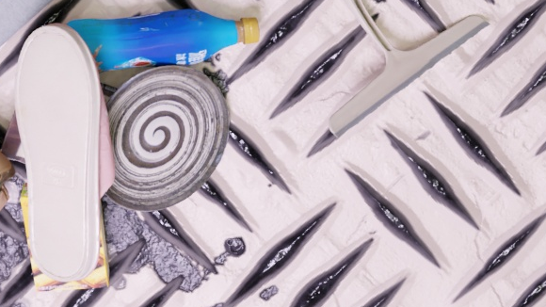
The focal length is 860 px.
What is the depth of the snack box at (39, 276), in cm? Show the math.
Edge pixels: (24, 184), (107, 285)
Physical span ≈ 15.2 cm
Span in pixels = √((107 − 24)² + (285 − 184)²) = 131 px
Distance = focal length × physical span ÷ span in pixels = 860 × 15.2 ÷ 131 = 99.8 cm
